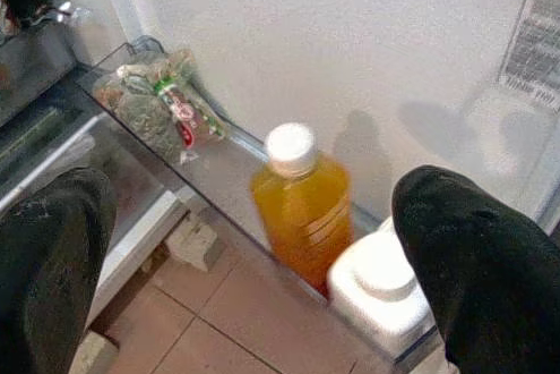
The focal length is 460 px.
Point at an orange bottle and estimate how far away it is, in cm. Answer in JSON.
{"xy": [301, 203], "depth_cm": 29.6}
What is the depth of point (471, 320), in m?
0.07
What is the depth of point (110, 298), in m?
0.87
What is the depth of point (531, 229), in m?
0.07
